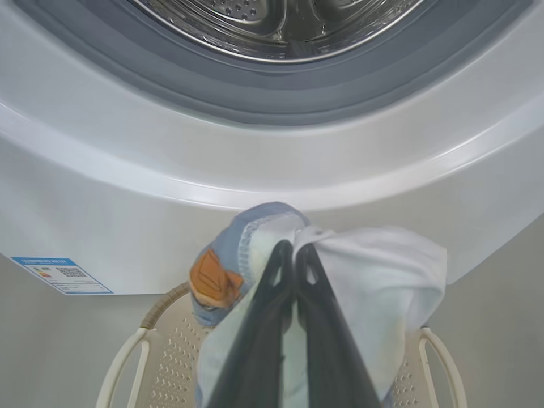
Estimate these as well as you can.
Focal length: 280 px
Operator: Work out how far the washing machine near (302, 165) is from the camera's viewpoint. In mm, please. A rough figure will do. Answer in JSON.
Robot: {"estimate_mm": 234}
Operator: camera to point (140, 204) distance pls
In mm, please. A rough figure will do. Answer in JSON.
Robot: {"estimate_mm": 244}
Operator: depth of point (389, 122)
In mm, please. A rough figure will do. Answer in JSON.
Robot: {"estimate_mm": 199}
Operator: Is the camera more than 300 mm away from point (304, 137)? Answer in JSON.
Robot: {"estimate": false}
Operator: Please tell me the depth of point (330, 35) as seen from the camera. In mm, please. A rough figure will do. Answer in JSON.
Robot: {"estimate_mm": 432}
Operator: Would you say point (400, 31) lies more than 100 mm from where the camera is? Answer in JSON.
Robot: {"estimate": true}
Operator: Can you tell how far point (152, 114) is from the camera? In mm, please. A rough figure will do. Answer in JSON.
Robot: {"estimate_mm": 196}
